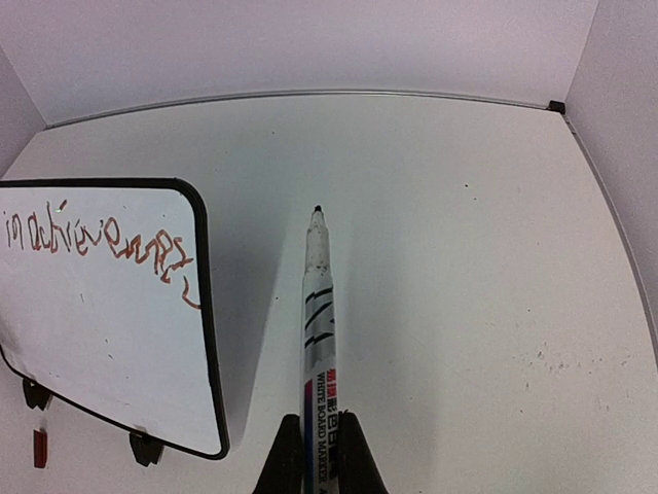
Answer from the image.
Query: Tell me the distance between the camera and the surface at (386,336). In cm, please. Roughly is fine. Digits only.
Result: 31
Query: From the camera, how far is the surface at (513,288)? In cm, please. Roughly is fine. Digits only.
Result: 32
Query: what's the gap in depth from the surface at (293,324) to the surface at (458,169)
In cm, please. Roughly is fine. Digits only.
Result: 9
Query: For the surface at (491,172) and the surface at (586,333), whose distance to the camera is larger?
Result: surface at (491,172)
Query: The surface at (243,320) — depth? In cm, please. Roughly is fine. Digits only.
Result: 33
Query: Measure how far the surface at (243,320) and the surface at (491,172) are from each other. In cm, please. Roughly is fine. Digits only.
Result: 34
